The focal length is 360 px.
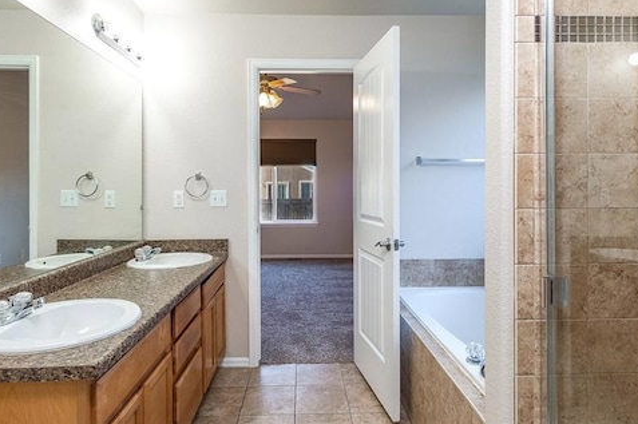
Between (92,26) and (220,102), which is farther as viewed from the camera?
(220,102)

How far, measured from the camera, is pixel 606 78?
1055mm

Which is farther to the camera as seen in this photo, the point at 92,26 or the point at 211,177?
the point at 211,177

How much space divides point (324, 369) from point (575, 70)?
221 cm

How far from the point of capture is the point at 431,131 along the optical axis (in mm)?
2567

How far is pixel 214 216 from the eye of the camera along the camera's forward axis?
98.4 inches

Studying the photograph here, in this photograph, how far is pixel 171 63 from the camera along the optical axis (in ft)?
7.94

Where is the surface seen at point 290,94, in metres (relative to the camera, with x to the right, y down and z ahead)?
(-0.39, -1.61, 4.76)

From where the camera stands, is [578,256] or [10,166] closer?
[578,256]

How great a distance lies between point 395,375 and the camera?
1.93m

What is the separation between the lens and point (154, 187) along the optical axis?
2.46 metres

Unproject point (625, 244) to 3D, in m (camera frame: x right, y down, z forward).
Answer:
(0.89, 0.09, 1.07)

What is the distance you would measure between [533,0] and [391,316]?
1.51 m

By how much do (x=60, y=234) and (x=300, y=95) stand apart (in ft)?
12.3

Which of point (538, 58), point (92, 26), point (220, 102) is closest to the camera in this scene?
point (538, 58)

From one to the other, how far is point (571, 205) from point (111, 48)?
2.38 metres

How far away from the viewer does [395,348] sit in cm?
192

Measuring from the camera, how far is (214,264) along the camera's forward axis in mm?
2160

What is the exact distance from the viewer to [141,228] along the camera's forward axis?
2.43m

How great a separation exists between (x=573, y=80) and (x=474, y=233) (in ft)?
5.73

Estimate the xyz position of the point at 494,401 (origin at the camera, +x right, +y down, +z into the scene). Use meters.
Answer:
(0.51, 0.56, 1.10)

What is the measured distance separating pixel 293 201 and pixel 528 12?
573 centimetres

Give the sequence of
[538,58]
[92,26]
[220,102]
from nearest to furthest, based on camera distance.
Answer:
[538,58], [92,26], [220,102]
